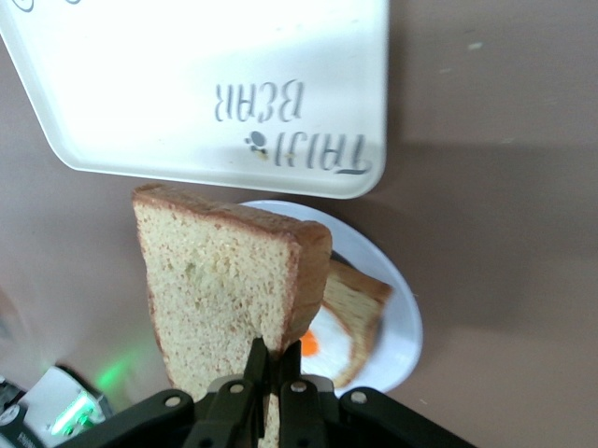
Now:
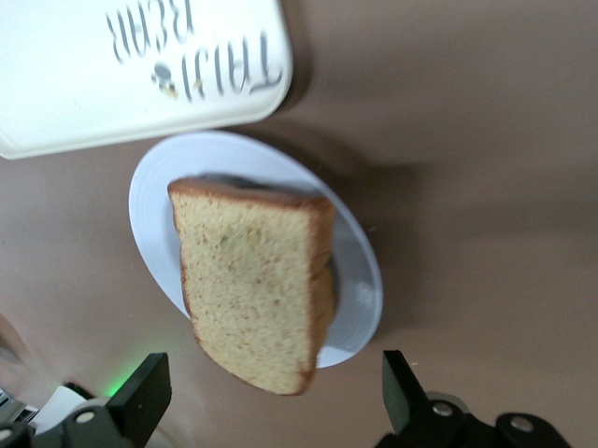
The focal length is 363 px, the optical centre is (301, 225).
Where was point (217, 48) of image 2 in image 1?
[316, 134]
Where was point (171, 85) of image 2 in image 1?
[263, 150]
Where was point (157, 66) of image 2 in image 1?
[254, 133]
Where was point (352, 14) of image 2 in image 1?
[442, 142]
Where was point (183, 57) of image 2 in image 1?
[282, 133]
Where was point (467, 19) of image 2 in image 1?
[533, 169]
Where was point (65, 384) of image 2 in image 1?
[58, 365]
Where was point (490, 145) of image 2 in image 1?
[528, 256]
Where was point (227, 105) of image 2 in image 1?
[312, 179]
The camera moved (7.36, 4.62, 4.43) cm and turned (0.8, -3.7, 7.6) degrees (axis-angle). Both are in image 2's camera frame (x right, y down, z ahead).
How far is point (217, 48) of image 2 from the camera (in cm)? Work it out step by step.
Same point in image 1: (316, 134)
Lens distortion: small
Corrected for the turn = (316, 134) rotated by (-0.8, 3.7, -7.6) degrees = (328, 136)
Disparity in x = 328 - 217 = 111 px
Pixels from centre = 328 - 301 = 27 px
Depth = (focal length * move right - pixels from centre * move ahead) / disparity = (363 * 7.36 - 27 * 4.43) / 111 = (2671.68 - 119.61) / 111 = 2552.07 / 111 = 23.0 cm
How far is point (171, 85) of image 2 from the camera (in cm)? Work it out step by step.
Same point in image 1: (263, 150)
Lens distortion: small
Corrected for the turn = (263, 150) rotated by (-0.8, 3.7, -7.6) degrees = (277, 160)
Disparity in x = 277 - 171 = 106 px
Pixels from centre = 277 - 301 = -24 px
Depth = (focal length * move right - pixels from centre * move ahead) / disparity = (363 * 7.36 - (-24) * 4.43) / 106 = (2671.68 - (-106.32)) / 106 = 2778 / 106 = 26.2 cm
